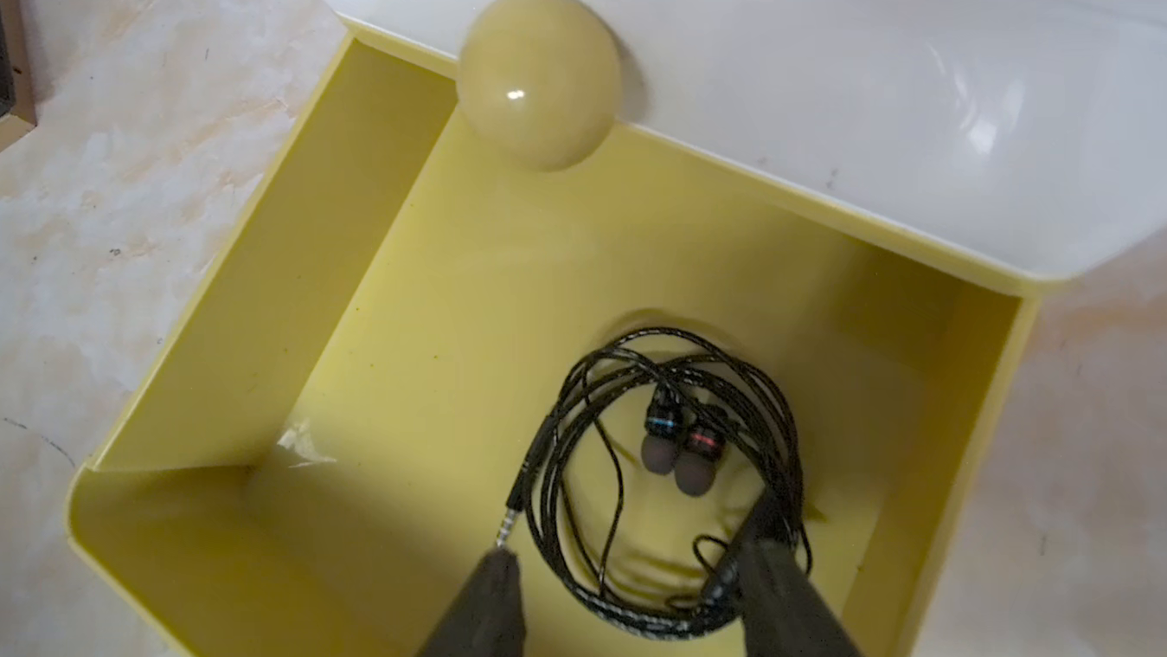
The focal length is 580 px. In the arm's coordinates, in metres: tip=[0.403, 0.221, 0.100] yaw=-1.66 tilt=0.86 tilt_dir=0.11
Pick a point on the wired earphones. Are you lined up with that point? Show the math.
Wired earphones: pixel (677, 463)
Going straight down, the gripper lands at: (693, 558)
Error right in the picture ≈ -0.002 m
Error up in the picture ≈ 0.024 m
Picture right, in the arm's axes = (cos(yaw), sin(yaw)) = (cos(-1.66), sin(-1.66)) = (-0.089, -0.996)
Picture up, in the arm's axes = (-sin(yaw), cos(yaw)) = (0.996, -0.089)
Move = error right * picture right + error up * picture up = -0.002 * (-0.089, -0.996) + 0.024 * (0.996, -0.089) = (0.024, 0.000) m
Target = tip + move = (0.403, 0.221) + (0.024, 0.000) = (0.427, 0.221) m
Length of the move = sqrt(0.024^2 + 0.000^2) = 0.024 m
Lined up (within 0.02 m)? 0.024 >= 0.02, so no
